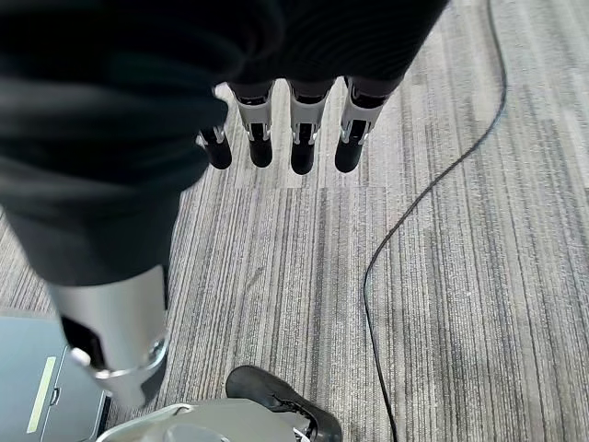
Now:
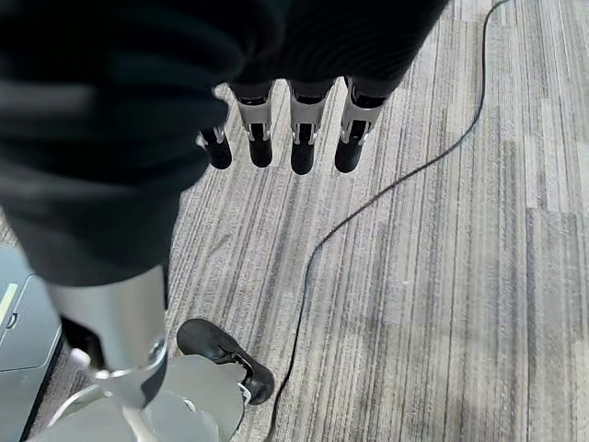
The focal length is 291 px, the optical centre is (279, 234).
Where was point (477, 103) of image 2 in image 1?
[501, 86]
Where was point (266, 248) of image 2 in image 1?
[304, 275]
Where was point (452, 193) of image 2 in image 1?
[498, 186]
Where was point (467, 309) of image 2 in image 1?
[547, 314]
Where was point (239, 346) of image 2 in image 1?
[295, 391]
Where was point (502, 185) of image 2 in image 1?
[552, 168]
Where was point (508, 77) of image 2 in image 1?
[528, 53]
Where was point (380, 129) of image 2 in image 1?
[402, 130]
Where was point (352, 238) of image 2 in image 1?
[396, 251]
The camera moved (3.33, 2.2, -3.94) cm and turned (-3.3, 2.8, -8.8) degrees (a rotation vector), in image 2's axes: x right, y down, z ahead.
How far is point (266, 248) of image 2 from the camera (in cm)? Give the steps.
Match in image 1: (304, 275)
Lens distortion: small
Corrected for the turn = (304, 275) rotated by (3.3, -2.8, 8.8) degrees = (284, 260)
Disparity in x = 284 - 266 = 18 px
Pixels from centre = 284 - 279 = 5 px
Depth = (focal length × move right - pixels from centre × move ahead) / disparity = (291 × 3.33 - 5 × (-3.94)) / 18 = (969.03 - (-19.7)) / 18 = 988.73 / 18 = 54.9 cm
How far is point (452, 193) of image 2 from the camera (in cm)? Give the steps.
Match in image 1: (498, 186)
Lens distortion: small
Corrected for the turn = (498, 186) rotated by (3.3, -2.8, 8.8) degrees = (484, 203)
Disparity in x = 484 - 452 = 32 px
Pixels from centre = 484 - 279 = 205 px
Depth = (focal length × move right - pixels from centre × move ahead) / disparity = (291 × 3.33 - 205 × (-3.94)) / 32 = (969.03 - (-807.7)) / 32 = 1776.73 / 32 = 55.5 cm
